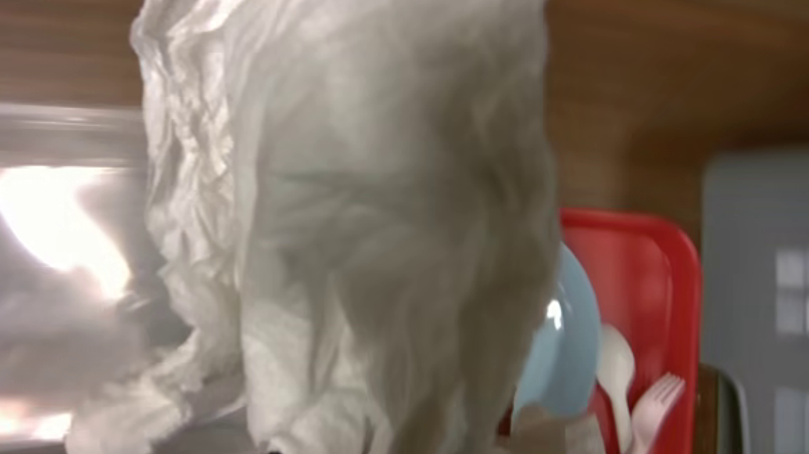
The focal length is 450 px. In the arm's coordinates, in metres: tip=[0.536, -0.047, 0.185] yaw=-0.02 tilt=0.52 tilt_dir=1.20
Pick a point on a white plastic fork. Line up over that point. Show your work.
White plastic fork: pixel (657, 402)
Where the gripper would land: (344, 343)
Gap right in the image ≈ 0.253 m
Gap up in the image ≈ -0.095 m
Image right, in the arm's axes = (cos(yaw), sin(yaw)) = (cos(-0.02), sin(-0.02)) = (1.000, -0.020)
Image up, in the arm's axes = (-sin(yaw), cos(yaw)) = (0.020, 1.000)
Move = gap right · image right + gap up · image up = 0.253 · (1.000, -0.020) + (-0.095) · (0.020, 1.000) = (0.251, -0.100) m
Target = tip + move = (0.536, -0.047) + (0.251, -0.100) = (0.787, -0.147) m
Distance to move = √(0.251² + (-0.100)²) = 0.270 m
Lined up already (within 0.02 m)? 0.270 ≥ 0.02, so no
